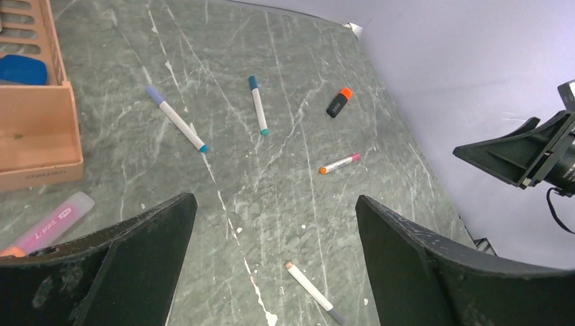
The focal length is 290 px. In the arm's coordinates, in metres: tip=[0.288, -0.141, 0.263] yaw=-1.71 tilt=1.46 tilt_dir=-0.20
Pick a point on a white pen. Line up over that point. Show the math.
White pen: at (176, 119)
Spot straight below the gripper: (165, 279)
Offset right in the picture ≈ -0.035 m, after correcting for the viewing angle (in raw pixels, the point is right of the landing spot)
Offset up in the picture ≈ 0.215 m
Picture right, in the arm's axes = (cos(yaw), sin(yaw)) = (cos(-1.71), sin(-1.71)) = (-0.139, -0.990)
Picture up, in the arm's axes = (-sin(yaw), cos(yaw)) = (0.990, -0.139)
Move = offset right × picture right + offset up × picture up = -0.035 × (-0.139, -0.990) + 0.215 × (0.990, -0.139) = (0.218, 0.005) m
Goal = tip + move = (0.288, -0.141) + (0.218, 0.005) = (0.506, -0.136) m
Length of the move = √(0.218² + 0.005²) = 0.218 m
Lined up to begin with (within 0.02 m)? 0.218 ≥ 0.02, so no
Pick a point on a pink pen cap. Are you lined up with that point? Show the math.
Pink pen cap: at (51, 227)
Spot straight below the gripper: (165, 279)
Offset right in the picture ≈ -0.122 m
Offset up in the picture ≈ 0.033 m
Picture right, in the arm's axes = (cos(yaw), sin(yaw)) = (cos(-1.71), sin(-1.71)) = (-0.139, -0.990)
Picture up, in the arm's axes = (-sin(yaw), cos(yaw)) = (0.990, -0.139)
Move = offset right × picture right + offset up × picture up = -0.122 × (-0.139, -0.990) + 0.033 × (0.990, -0.139) = (0.050, 0.116) m
Goal = tip + move = (0.288, -0.141) + (0.050, 0.116) = (0.338, -0.025) m
Length of the move = √(0.050² + 0.116²) = 0.126 m
Lined up (within 0.02 m)? 0.126 ≥ 0.02, so no
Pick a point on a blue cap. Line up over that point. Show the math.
Blue cap: at (252, 77)
Spot straight below the gripper: (165, 279)
Offset right in the picture ≈ 0.074 m
Offset up in the picture ≈ 0.365 m
Picture right, in the arm's axes = (cos(yaw), sin(yaw)) = (cos(-1.71), sin(-1.71)) = (-0.139, -0.990)
Picture up, in the arm's axes = (-sin(yaw), cos(yaw)) = (0.990, -0.139)
Move = offset right × picture right + offset up × picture up = 0.074 × (-0.139, -0.990) + 0.365 × (0.990, -0.139) = (0.351, -0.124) m
Goal = tip + move = (0.288, -0.141) + (0.351, -0.124) = (0.639, -0.265) m
Length of the move = √(0.351² + (-0.124)²) = 0.372 m
Lined up to begin with (within 0.02 m)? 0.372 ≥ 0.02, so no
